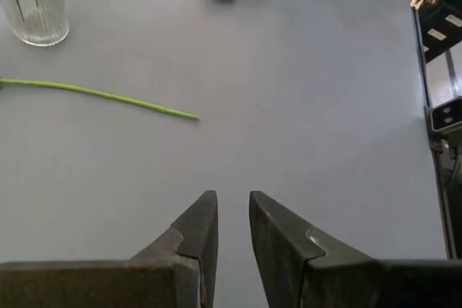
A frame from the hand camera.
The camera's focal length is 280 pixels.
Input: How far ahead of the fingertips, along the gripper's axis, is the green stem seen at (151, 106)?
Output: around 7.2 inches
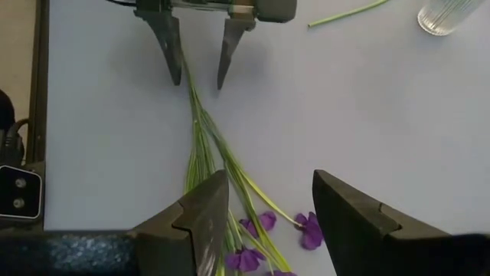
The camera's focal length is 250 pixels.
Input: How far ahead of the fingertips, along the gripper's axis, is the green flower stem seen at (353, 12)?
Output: around 11.6 inches
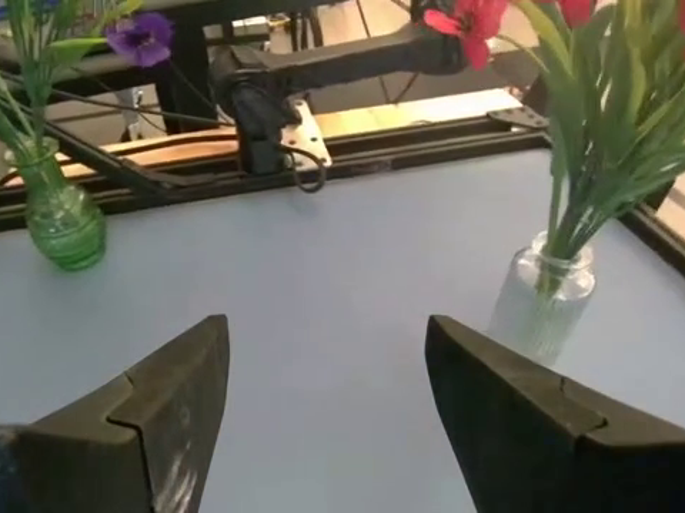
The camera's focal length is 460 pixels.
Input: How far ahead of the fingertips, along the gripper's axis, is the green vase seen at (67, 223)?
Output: around 13.5 inches
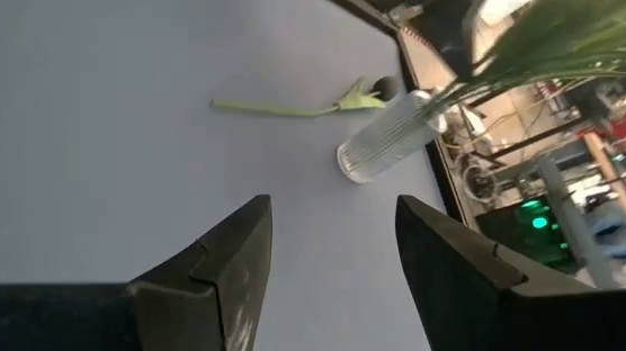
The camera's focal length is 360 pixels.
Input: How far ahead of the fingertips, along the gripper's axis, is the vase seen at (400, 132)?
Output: around 10.1 inches
